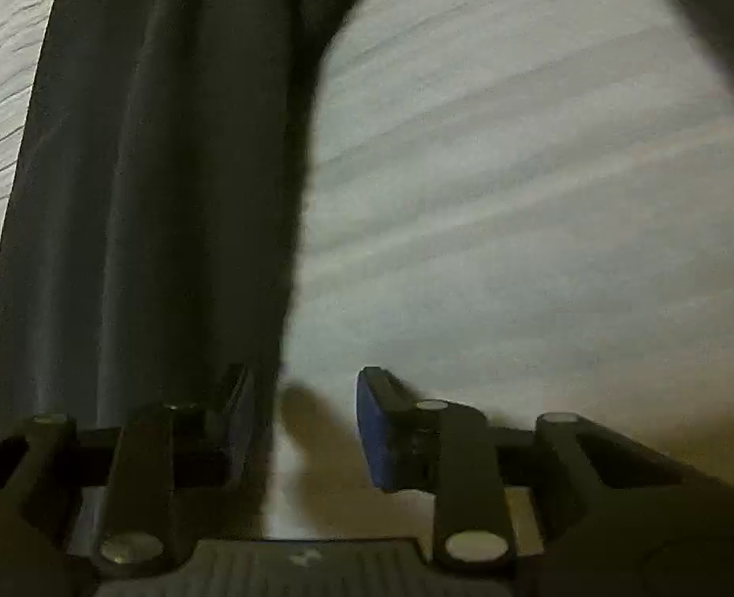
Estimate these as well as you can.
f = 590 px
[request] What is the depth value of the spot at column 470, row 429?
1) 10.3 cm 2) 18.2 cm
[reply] 1) 10.3 cm
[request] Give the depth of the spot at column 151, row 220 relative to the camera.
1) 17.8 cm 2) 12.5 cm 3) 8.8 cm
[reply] 1) 17.8 cm
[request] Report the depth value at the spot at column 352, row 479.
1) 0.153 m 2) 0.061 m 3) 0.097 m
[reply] 1) 0.153 m
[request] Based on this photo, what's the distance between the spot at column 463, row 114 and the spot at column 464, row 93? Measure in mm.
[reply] 7 mm
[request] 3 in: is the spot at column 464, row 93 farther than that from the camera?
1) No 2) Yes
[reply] 2) Yes
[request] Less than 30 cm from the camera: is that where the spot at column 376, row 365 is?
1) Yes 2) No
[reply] 1) Yes
